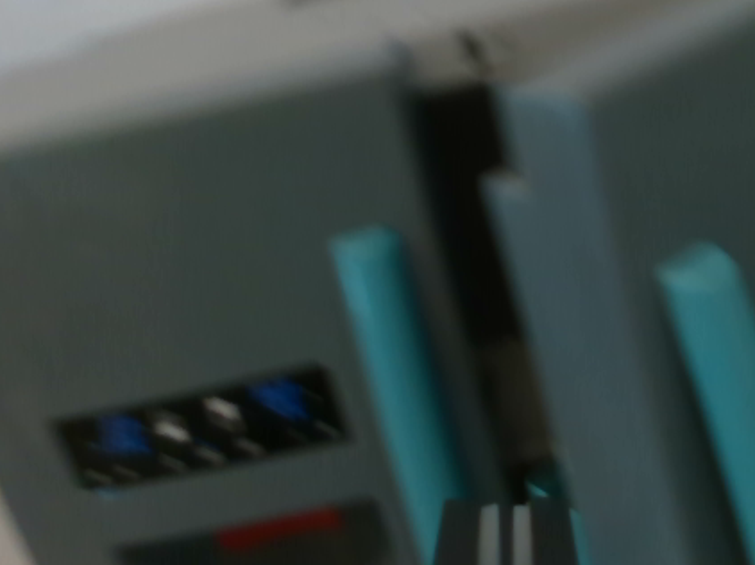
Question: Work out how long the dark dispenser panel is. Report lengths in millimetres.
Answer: 79 mm

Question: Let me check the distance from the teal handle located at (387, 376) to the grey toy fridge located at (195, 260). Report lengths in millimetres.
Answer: 61 mm

